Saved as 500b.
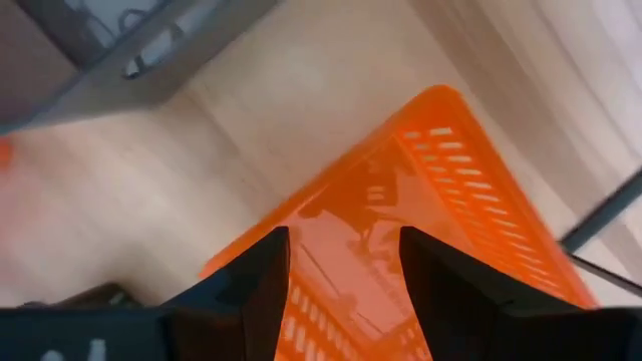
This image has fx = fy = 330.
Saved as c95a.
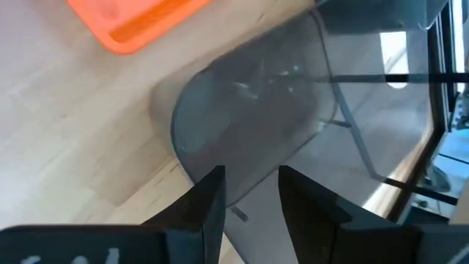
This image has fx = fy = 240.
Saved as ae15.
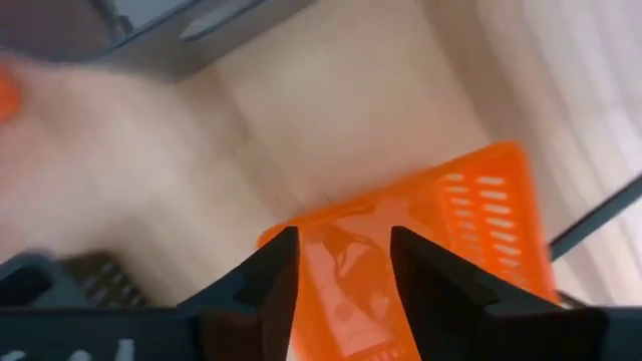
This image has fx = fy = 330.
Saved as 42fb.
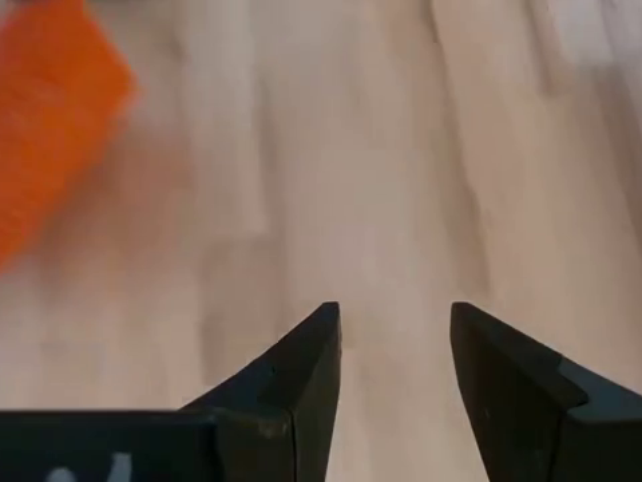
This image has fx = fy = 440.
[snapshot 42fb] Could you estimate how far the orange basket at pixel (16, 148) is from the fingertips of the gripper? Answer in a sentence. The Euclidean distance from the gripper fingertips to the orange basket at pixel (16, 148) is 245 mm.
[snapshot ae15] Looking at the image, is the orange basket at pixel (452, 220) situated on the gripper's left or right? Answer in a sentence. Aligning the TCP with the orange basket at pixel (452, 220) requires a shift to the right.
